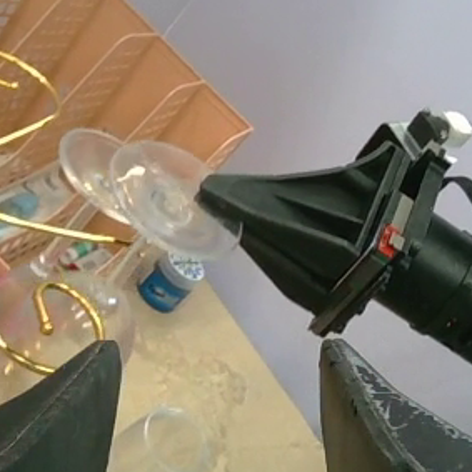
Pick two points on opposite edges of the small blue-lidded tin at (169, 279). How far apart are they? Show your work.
True size ≈ 5.5 cm
Edges: (155, 266), (185, 294)
Size in pixels = √((185 - 155)² + (294 - 266)²) = 41 px
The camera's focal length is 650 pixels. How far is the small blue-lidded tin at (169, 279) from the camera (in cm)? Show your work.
Distance = focal length × true size / size in pixels = 650 × 5.5 / 41 = 87.2 cm
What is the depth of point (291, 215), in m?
0.316
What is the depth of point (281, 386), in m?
0.963
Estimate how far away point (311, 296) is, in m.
0.321
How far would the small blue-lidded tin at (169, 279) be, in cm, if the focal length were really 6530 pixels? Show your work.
Distance = focal length × true size / size in pixels = 6530 × 5.5 / 41 = 876.0 cm
